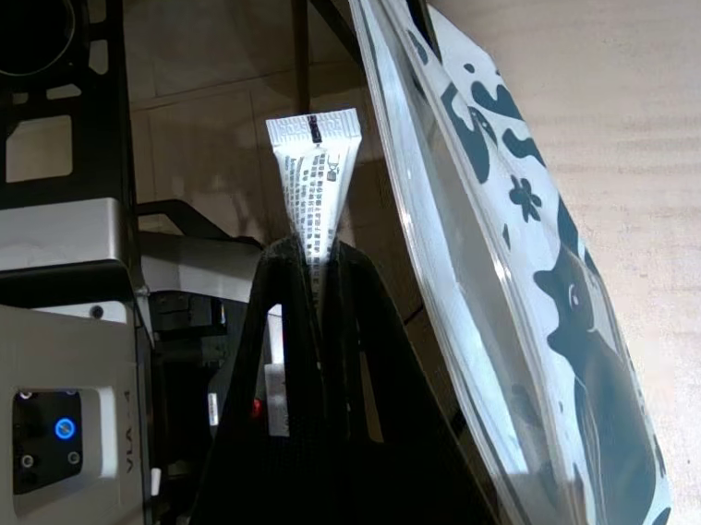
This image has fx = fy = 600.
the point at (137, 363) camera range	18 inches.
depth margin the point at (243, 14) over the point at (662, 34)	36 inches.
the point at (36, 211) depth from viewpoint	18 inches.
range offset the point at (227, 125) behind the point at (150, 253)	13 inches.
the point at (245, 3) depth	47 inches.
